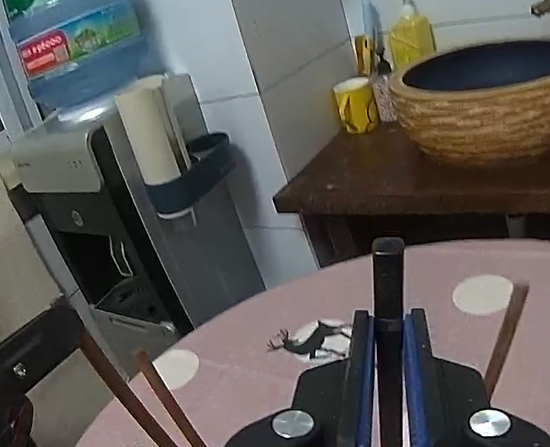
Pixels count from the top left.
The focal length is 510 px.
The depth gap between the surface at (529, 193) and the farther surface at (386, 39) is 47.1 cm.
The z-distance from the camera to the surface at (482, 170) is 77.3 cm.
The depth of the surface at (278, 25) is 96.1 cm.
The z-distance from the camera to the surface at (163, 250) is 95.8 cm.
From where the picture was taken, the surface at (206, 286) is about 106.2 cm away.
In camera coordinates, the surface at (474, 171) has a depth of 77.8 cm.
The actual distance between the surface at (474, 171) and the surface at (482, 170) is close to 1.4 cm.
